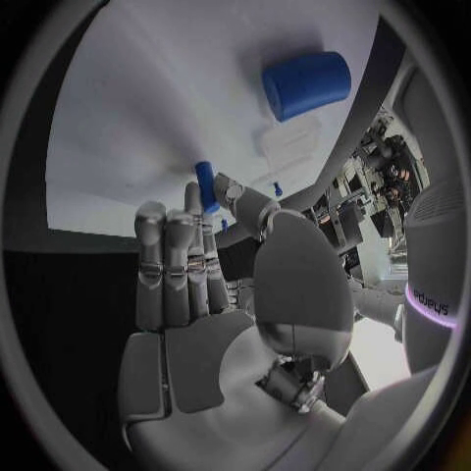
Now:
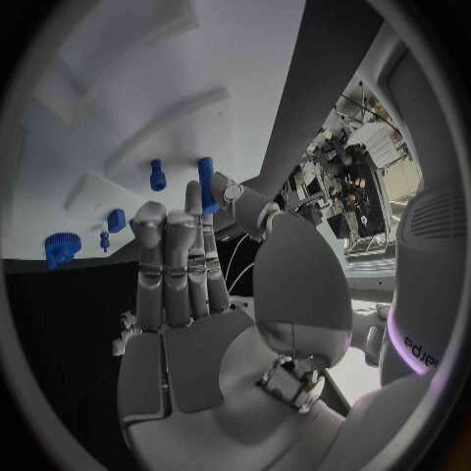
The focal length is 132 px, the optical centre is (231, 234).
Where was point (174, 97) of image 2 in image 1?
[293, 158]
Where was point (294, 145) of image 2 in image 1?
[337, 164]
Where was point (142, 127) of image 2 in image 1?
[278, 168]
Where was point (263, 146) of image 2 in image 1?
[320, 169]
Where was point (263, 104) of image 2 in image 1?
[323, 154]
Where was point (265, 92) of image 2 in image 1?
[325, 150]
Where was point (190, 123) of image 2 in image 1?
[295, 166]
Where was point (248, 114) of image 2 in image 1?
[316, 159]
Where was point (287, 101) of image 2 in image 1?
[334, 148]
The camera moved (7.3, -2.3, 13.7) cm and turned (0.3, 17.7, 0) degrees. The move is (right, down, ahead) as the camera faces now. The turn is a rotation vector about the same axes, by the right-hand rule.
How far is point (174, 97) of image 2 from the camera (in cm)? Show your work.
Match in image 1: (293, 158)
Lens distortion: too large to triangulate
Depth by eye ≈ 6.1 cm
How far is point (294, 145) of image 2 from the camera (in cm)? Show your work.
Match in image 1: (337, 164)
Lens distortion: too large to triangulate
Depth by eye ≈ 18.4 cm
